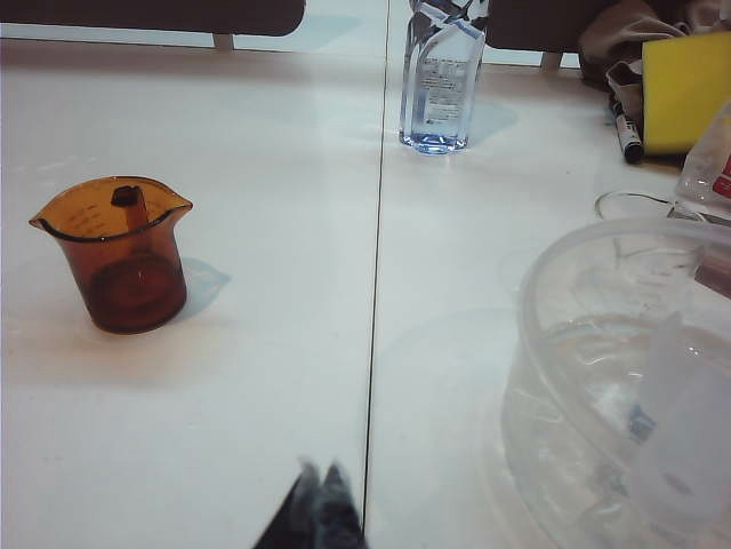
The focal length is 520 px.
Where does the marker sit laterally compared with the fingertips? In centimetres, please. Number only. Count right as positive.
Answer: +21.6
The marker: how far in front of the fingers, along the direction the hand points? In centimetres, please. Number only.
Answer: 36.7
